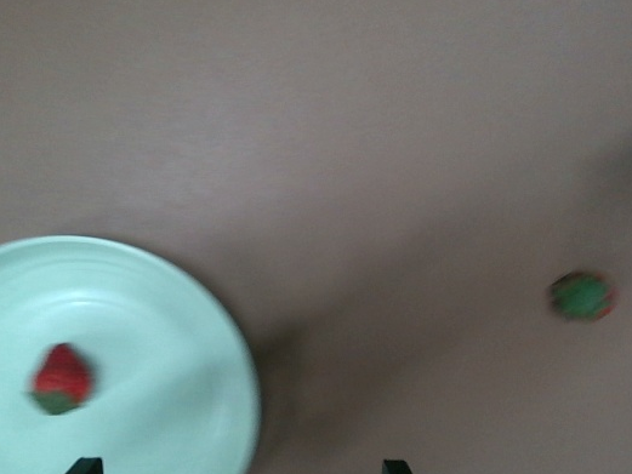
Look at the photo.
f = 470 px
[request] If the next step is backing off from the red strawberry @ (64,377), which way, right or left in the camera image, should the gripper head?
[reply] Right
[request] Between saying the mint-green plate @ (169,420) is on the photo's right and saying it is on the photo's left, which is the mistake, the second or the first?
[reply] The first
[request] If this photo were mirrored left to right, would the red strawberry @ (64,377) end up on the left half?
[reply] No
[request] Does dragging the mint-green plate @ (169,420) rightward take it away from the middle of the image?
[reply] No
